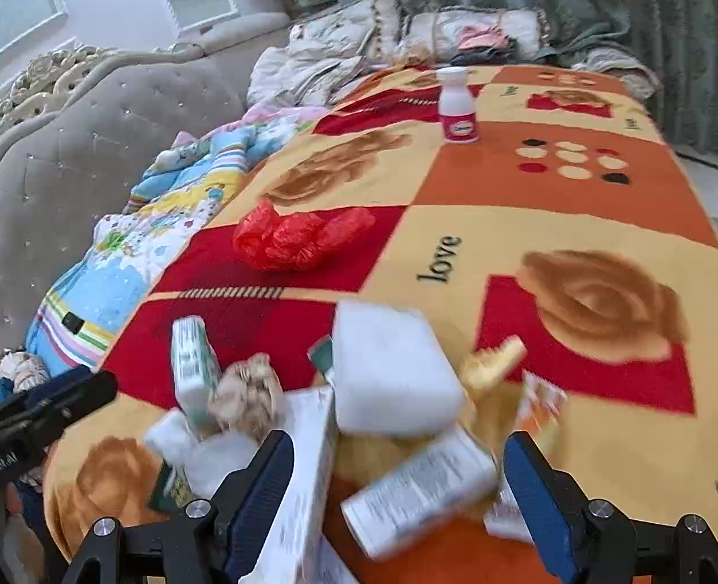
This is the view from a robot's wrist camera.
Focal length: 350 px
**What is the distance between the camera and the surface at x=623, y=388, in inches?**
Approx. 6.3 in

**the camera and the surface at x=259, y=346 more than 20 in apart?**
No

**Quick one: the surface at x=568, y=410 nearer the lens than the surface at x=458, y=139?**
Yes

